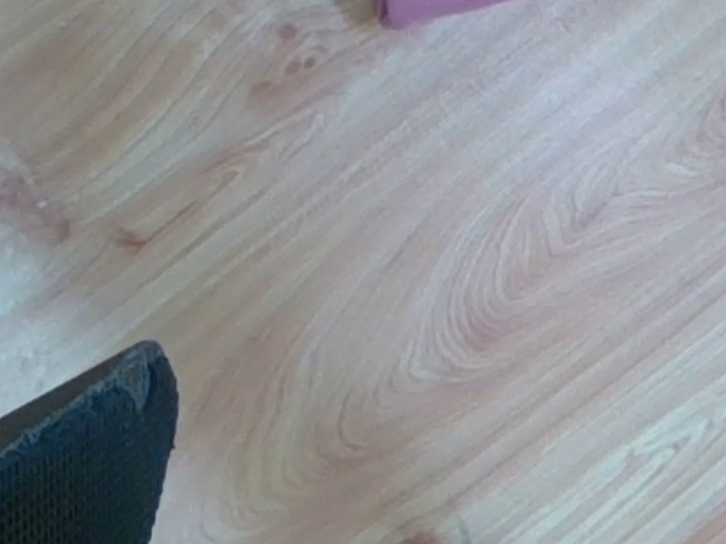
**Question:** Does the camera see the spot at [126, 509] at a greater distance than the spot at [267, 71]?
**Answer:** Nope

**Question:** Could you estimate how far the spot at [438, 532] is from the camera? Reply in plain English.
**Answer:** Depth: 15.6 inches.

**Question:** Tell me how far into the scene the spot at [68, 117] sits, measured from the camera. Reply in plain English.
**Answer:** Close to 13.5 inches.

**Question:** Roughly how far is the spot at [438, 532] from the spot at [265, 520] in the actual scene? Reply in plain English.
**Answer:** About 2.3 inches apart.

